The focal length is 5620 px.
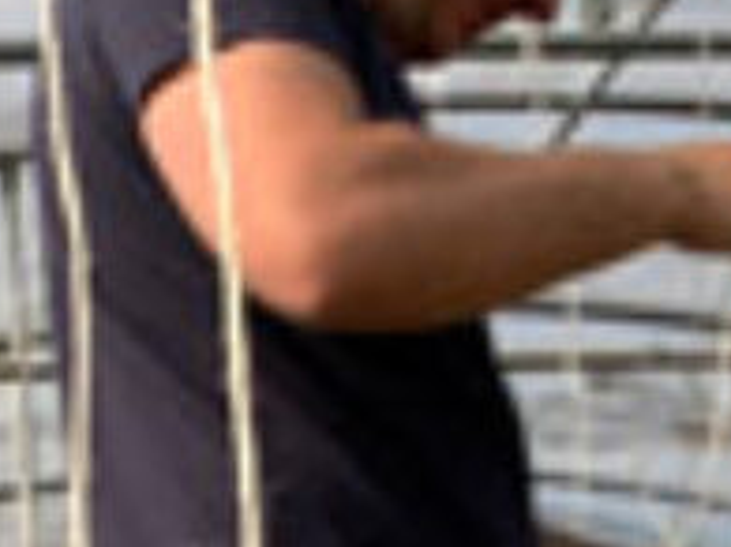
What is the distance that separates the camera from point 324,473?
9.22 ft

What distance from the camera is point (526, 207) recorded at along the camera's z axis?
263 centimetres

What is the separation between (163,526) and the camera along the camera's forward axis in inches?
112

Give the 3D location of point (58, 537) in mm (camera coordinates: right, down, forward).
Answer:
(-912, 785, 16667)

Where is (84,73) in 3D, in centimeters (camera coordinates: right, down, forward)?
(-15, -11, 295)

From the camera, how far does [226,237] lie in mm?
2298

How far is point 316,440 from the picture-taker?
2813 mm

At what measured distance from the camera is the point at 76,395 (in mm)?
2930

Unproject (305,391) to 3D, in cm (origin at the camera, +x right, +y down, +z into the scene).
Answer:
(-3, 6, 282)

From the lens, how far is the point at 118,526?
2.90 metres

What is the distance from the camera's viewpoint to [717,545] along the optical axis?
59.1 ft

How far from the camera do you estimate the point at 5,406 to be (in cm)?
1689

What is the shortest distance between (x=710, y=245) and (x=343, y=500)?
29 cm
